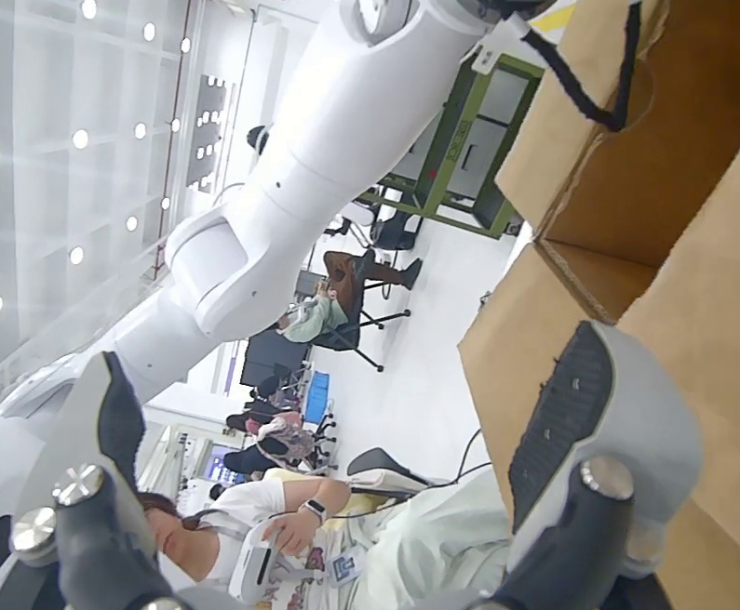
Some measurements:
Input: Which one is less deep in the scene, the spot at pixel column 571, row 434 or the spot at pixel column 481, row 210?
Output: spot at pixel column 571, row 434
Input: So how far away from us is the spot at pixel column 20, row 422 in this picture in metres?
Output: 0.420
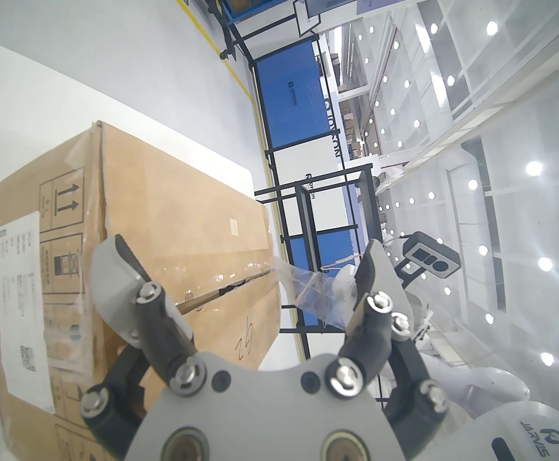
Input: Which one is less deep in the scene, the spot at pixel column 102, row 70 or the spot at pixel column 171, row 9?
Output: spot at pixel column 102, row 70
Input: So how far away from us is the spot at pixel column 262, row 115 in this picture in metres?
Output: 3.289
